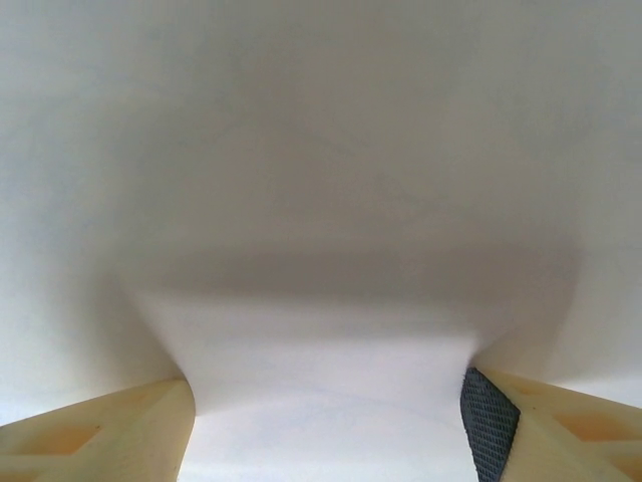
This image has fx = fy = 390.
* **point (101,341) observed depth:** 83mm
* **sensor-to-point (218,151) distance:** 64mm
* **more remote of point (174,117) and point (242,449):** point (242,449)
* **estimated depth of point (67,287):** 75mm
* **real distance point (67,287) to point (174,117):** 41mm
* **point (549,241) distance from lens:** 76mm
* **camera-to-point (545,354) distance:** 91mm
